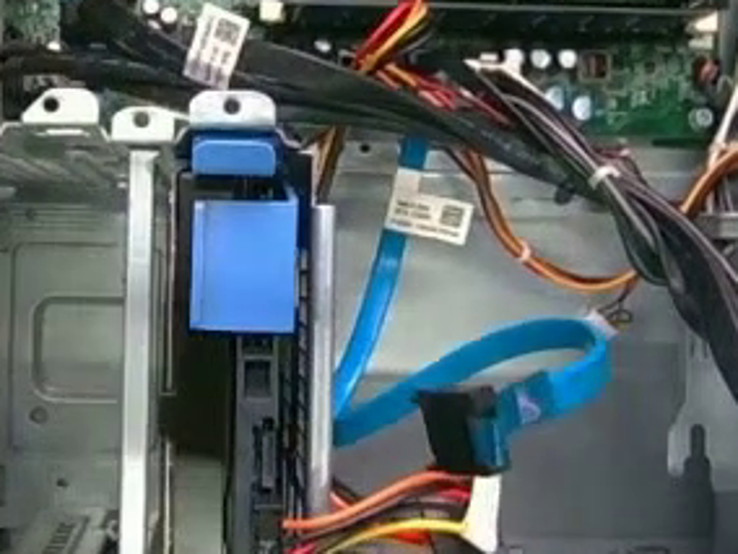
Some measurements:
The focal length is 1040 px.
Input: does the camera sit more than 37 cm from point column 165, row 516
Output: No.
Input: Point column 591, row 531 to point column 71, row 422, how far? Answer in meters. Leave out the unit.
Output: 0.188
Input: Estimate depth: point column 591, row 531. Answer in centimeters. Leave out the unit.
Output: 38.4
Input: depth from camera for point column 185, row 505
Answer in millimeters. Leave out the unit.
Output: 212
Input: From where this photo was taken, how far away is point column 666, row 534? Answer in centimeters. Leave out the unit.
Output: 38.7
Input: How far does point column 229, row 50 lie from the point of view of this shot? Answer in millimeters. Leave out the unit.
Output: 271
